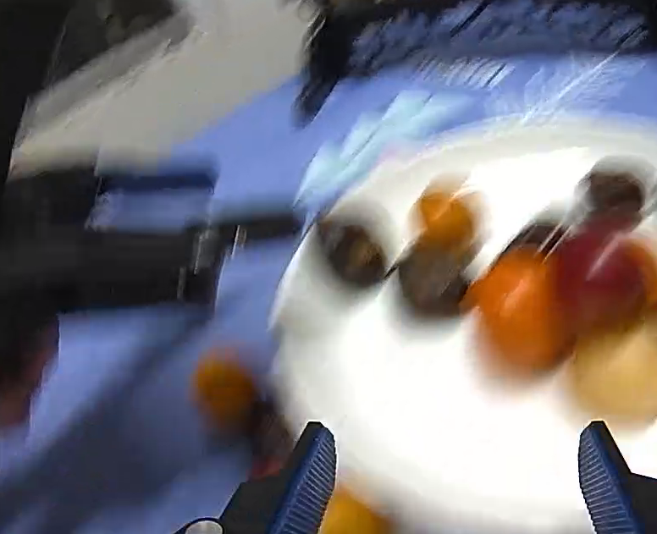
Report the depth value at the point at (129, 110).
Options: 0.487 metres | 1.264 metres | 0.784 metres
1.264 metres

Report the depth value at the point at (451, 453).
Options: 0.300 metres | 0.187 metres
0.187 metres

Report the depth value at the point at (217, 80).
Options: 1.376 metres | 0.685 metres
1.376 metres

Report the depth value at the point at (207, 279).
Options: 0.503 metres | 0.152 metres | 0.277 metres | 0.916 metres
0.152 metres

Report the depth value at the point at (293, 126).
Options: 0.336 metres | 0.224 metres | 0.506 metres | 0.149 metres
0.506 metres

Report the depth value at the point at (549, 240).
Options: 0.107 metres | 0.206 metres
0.206 metres

